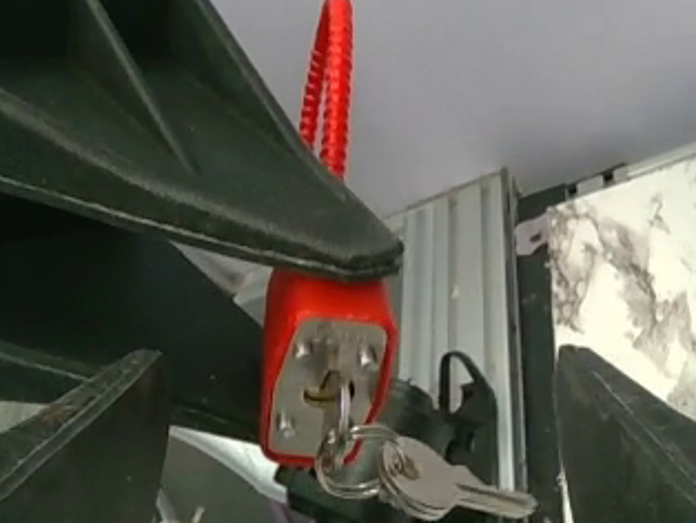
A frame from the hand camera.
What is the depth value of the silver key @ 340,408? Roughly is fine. 144 mm
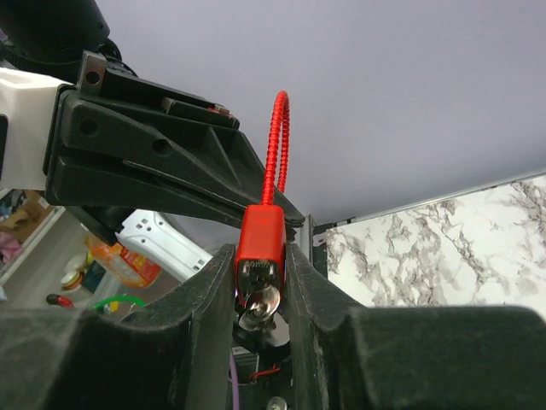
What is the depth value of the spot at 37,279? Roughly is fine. 2195 mm
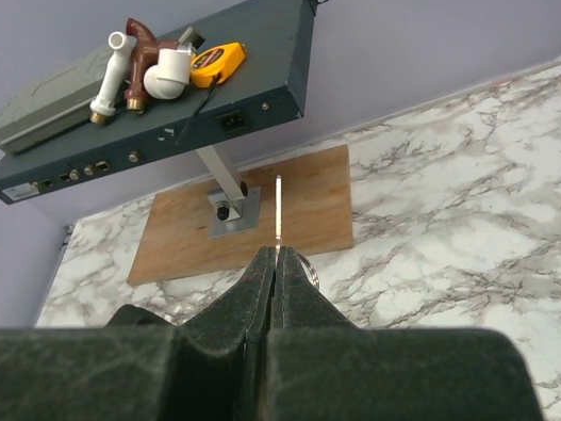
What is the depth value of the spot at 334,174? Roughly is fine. 747 mm
